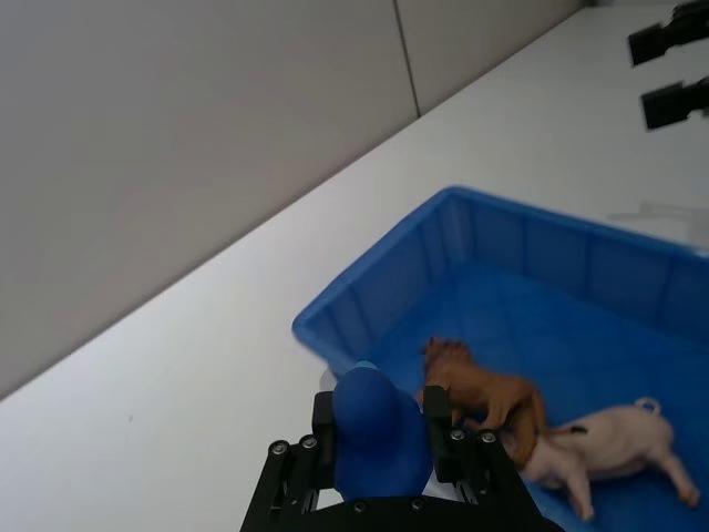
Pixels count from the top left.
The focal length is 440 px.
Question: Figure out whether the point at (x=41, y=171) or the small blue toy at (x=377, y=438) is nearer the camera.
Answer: The small blue toy at (x=377, y=438)

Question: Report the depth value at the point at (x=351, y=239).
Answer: Roughly 45.1 centimetres

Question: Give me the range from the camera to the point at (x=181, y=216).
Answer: Roughly 47.4 centimetres

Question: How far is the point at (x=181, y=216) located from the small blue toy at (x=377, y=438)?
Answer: Roughly 39.1 centimetres

